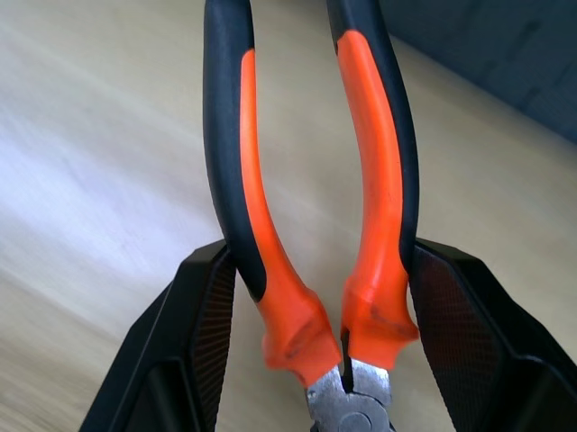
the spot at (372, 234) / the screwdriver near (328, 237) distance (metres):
screwdriver not visible
the spot at (22, 296)/the spot at (32, 113) farther from lens:
spot at (32, 113)
the spot at (114, 27) observed depth (metres):
0.182
est. distance the pliers near (380, 198) to the spot at (24, 260) (metres):
0.145
